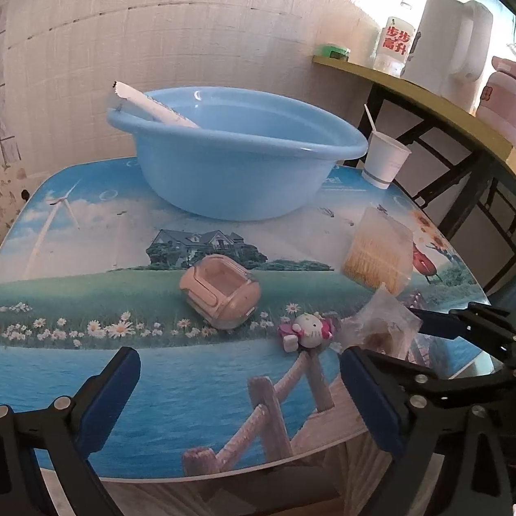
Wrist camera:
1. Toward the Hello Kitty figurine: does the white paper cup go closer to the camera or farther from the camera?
closer
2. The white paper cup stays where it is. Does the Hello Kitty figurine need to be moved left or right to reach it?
right
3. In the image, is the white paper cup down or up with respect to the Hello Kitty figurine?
up
